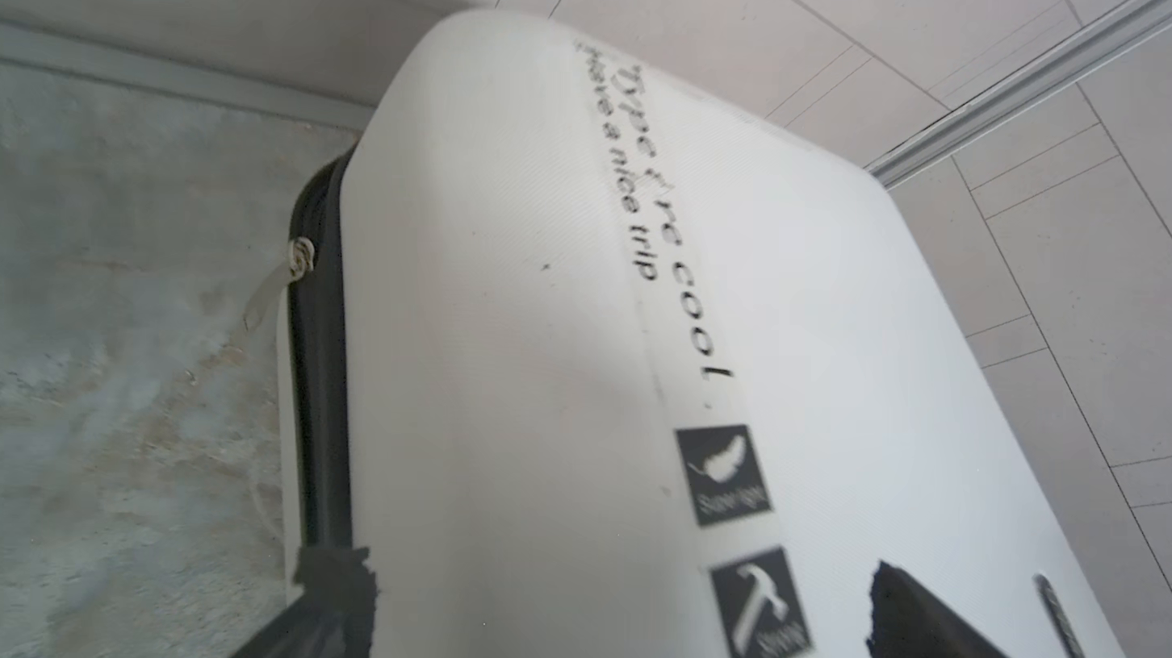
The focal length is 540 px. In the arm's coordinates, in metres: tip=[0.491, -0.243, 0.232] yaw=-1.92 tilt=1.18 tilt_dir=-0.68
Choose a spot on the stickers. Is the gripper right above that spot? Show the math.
Stickers: at (727, 474)
Spot straight below the gripper: (592, 590)
Gap right in the picture ≈ 0.039 m
Gap up in the picture ≈ 0.026 m
Picture right, in the arm's axes = (cos(yaw), sin(yaw)) = (cos(-1.92), sin(-1.92)) = (-0.342, -0.940)
Picture up, in the arm's axes = (-sin(yaw), cos(yaw)) = (0.940, -0.342)
Move = gap right · picture right + gap up · picture up = 0.039 · (-0.342, -0.940) + 0.026 · (0.940, -0.342) = (0.011, -0.046) m
Goal = tip + move = (0.491, -0.243) + (0.011, -0.046) = (0.502, -0.289) m
Length of the move = √(0.011² + (-0.046)²) = 0.047 m
Lined up (within 0.02 m)? 0.047 ≥ 0.02, so no
